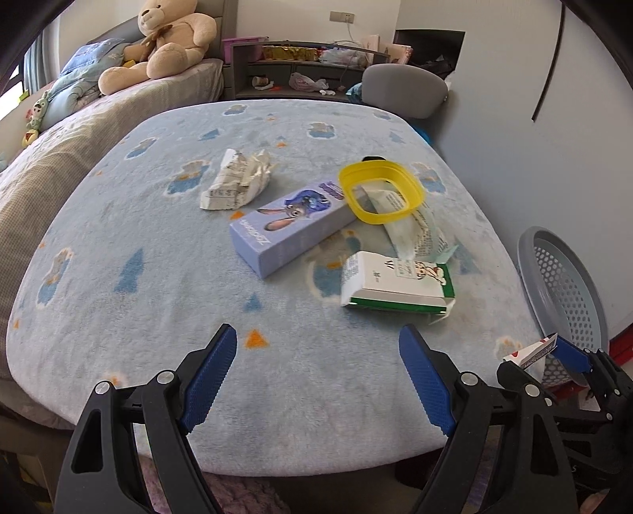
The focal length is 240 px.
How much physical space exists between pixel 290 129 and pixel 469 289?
374mm

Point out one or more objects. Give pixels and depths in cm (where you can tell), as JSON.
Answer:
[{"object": "printed wrapper", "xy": [419, 233], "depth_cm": 20.0}, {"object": "shelf", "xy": [300, 67], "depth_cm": 110.9}, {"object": "grey basket", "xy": [566, 289]}, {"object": "yellow plastic ring", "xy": [379, 191]}, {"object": "white-green carton", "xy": [399, 282], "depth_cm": 17.3}, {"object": "purple rabbit box", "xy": [293, 225], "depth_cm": 18.8}]

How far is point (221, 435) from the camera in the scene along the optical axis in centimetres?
12.0

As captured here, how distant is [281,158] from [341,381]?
288 millimetres

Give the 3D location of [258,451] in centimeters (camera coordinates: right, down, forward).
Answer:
(-3.7, 11.3, 11.7)

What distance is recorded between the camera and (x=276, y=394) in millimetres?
142

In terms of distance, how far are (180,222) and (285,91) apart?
48.96 inches

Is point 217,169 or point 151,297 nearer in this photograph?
point 151,297

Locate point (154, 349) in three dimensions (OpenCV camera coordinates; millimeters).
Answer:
(-123, 59, 146)

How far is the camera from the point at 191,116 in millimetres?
421

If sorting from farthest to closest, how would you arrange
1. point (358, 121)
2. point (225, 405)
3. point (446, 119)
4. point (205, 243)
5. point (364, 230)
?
point (446, 119), point (358, 121), point (364, 230), point (205, 243), point (225, 405)

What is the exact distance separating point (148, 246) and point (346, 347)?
20.8 centimetres

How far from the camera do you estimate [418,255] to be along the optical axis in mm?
197

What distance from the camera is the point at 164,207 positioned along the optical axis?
0.234 m

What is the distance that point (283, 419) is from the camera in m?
0.133

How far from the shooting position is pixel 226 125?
1.244 ft

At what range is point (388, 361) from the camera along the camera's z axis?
0.535 feet

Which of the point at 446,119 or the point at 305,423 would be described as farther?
the point at 446,119
